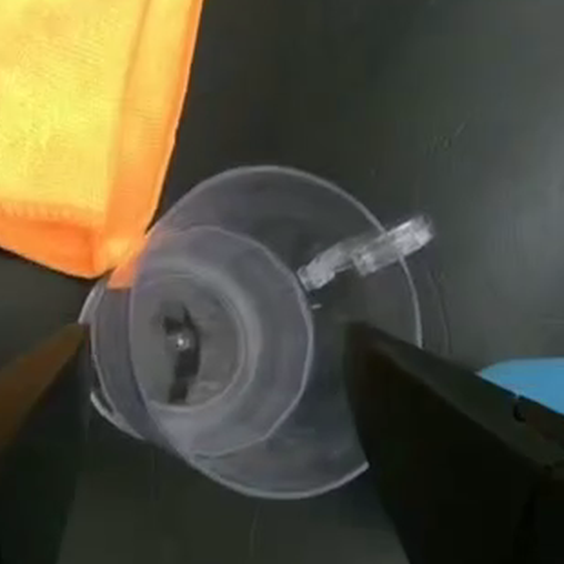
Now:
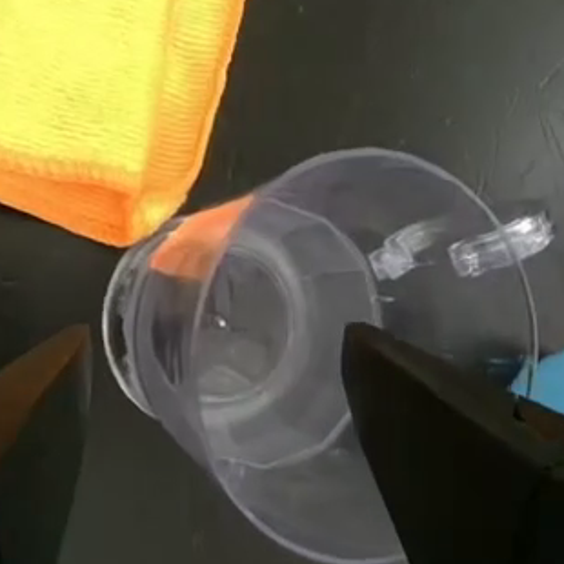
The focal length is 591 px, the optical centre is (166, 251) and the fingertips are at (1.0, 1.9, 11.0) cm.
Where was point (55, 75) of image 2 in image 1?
[32, 137]
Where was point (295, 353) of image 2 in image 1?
[247, 366]
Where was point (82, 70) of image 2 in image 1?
[54, 133]
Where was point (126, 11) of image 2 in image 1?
[91, 87]
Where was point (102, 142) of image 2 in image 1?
[71, 189]
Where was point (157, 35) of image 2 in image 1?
[116, 105]
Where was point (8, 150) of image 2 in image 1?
out of view
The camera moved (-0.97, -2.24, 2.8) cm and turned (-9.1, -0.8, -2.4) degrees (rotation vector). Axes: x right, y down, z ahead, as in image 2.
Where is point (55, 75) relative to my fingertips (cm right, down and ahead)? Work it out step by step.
Same point in image 1: (32, 137)
Lens distortion: small
With the camera's turn undone = (32, 137) rotated by (9.1, 0.8, 2.4) degrees = (42, 31)
Disparity in y = 31 - 75 = -44 px
Pixels from centre = 31 - 251 = -220 px
Depth = (focal length * move down - pixels from centre * move ahead) / disparity = (591 * (-2.24) - (-220) * 2.8) / (-44) = (-1323.84 - (-616)) / (-44) = -707.84 / (-44) = 16.1 cm
Right of the camera = (x - centre x) * depth / focal length = (55 - 166) * 16.1 / 591 = -3.0 cm
Down from the camera = (y - centre y) * depth / focal length = (75 - 251) * 16.1 / 591 = -4.8 cm
From the fingertips = (right, down, depth) - fingertips = (-3.0, -4.8, 16.1) - (1.0, 1.9, 11.0) = (-4.0, -6.7, 5.1) cm
Would the fingertips close on that exact spot? no
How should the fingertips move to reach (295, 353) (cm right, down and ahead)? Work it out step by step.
Same point in image 1: (247, 366)
Lens distortion: small
With the camera's turn undone = (247, 366) rotated by (9.1, 0.8, 2.4) degrees = (251, 274)
Disparity in y = 274 - 353 = -79 px
Pixels from centre = 274 - 251 = 23 px
Depth = (focal length * move down - pixels from centre * move ahead) / disparity = (591 * (-2.24) - 23 * 2.8) / (-79) = (-1323.84 - 64.4) / (-79) = -1388.24 / (-79) = 17.6 cm
Right of the camera = (x - centre x) * depth / focal length = (295 - 166) * 17.6 / 591 = 3.8 cm
Down from the camera = (y - centre y) * depth / focal length = (353 - 251) * 17.6 / 591 = 3.0 cm
From the fingertips = (right, down, depth) - fingertips = (3.8, 3.0, 17.6) - (1.0, 1.9, 11.0) = (2.8, 1.1, 6.6) cm
Would the fingertips close on that exact spot? no
